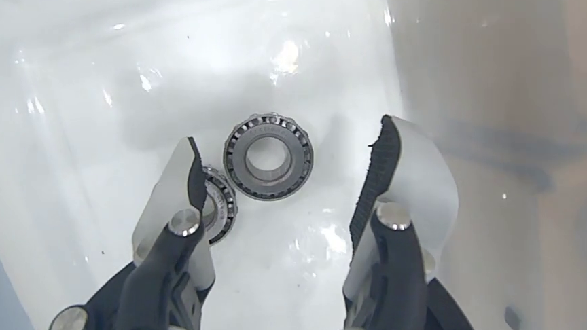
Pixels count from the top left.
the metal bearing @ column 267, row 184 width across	1.5 inches.
